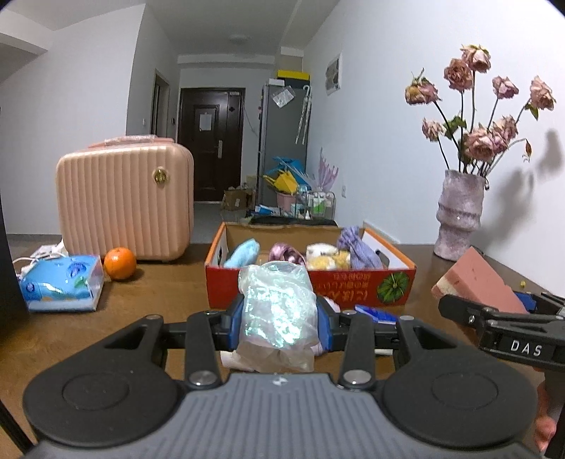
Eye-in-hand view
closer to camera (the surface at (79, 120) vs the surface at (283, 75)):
the surface at (79, 120)
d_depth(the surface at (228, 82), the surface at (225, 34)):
1.2 m
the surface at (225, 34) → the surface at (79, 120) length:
2.3 m
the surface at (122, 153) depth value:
0.4 m
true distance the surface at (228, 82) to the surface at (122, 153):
4.5 m
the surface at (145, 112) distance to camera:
2.6 m
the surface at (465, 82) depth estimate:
0.4 m
